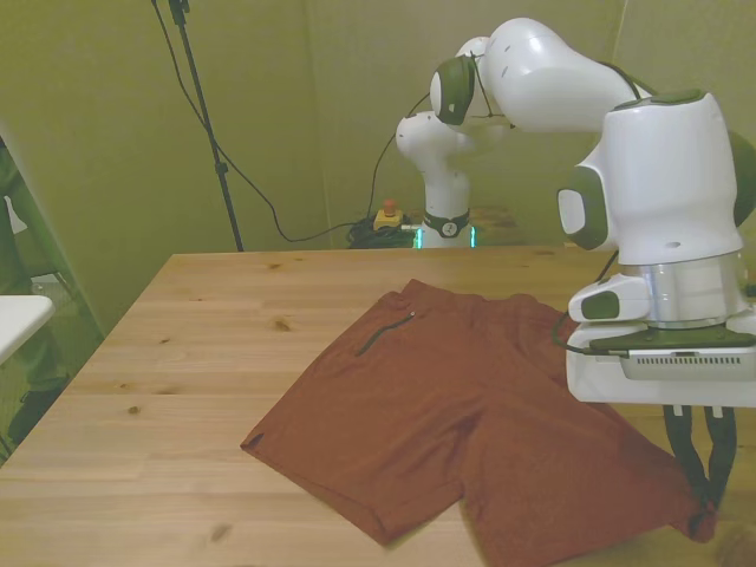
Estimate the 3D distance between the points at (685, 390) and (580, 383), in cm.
8.0
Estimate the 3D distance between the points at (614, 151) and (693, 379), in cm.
19.3
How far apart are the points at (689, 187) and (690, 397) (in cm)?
16.9
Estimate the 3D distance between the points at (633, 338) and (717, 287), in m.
0.076
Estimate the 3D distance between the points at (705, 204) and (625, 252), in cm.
6.3
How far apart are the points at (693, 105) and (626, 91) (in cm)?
21.8
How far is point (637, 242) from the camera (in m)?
0.363
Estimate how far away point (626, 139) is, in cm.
35.4
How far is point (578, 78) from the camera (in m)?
0.539
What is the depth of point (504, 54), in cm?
58.7
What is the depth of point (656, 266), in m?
0.351
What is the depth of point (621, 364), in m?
0.399
